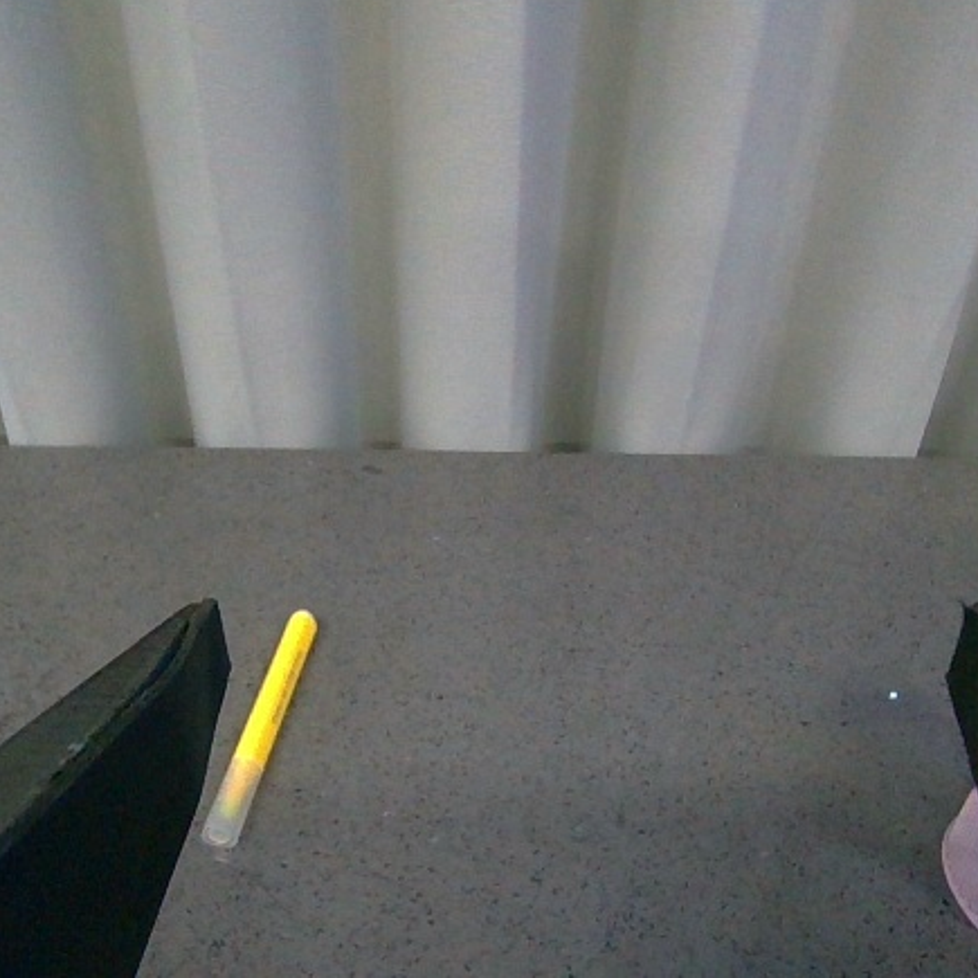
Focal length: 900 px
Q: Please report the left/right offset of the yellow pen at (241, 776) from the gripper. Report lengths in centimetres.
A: left 12.1 centimetres
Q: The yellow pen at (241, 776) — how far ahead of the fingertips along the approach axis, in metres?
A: 0.191 metres
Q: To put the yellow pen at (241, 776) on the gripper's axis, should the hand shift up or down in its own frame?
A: down
